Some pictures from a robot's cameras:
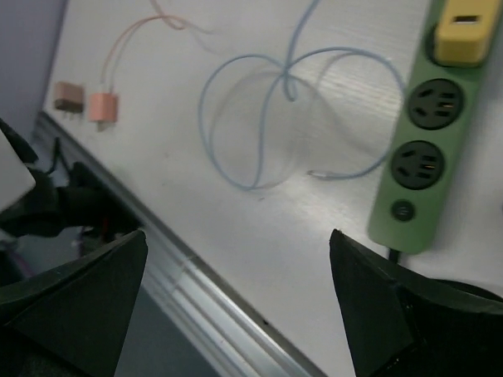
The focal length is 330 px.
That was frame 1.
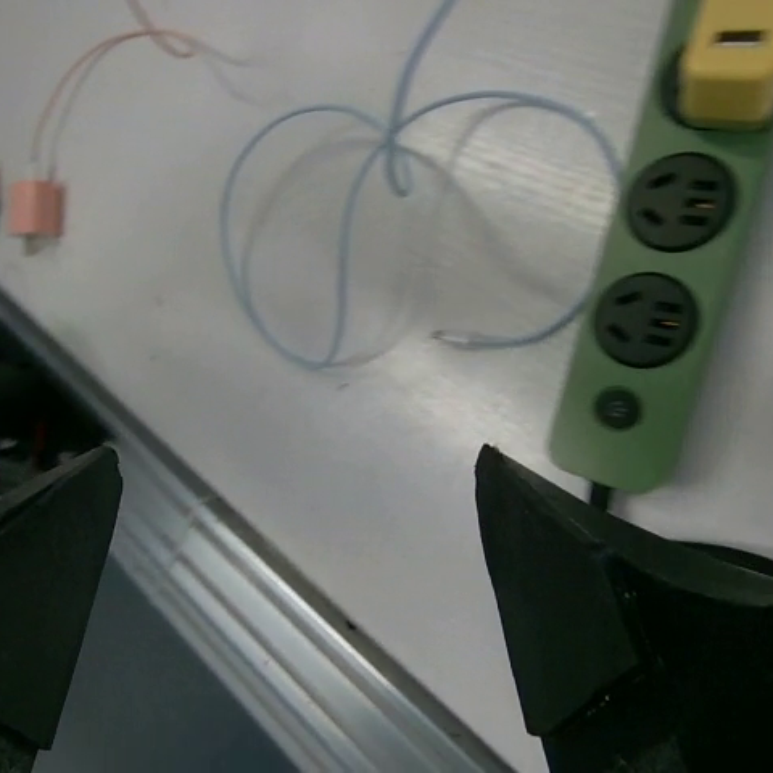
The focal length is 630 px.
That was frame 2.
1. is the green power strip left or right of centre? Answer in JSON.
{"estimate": "right"}
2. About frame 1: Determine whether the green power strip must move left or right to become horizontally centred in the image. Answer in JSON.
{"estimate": "left"}
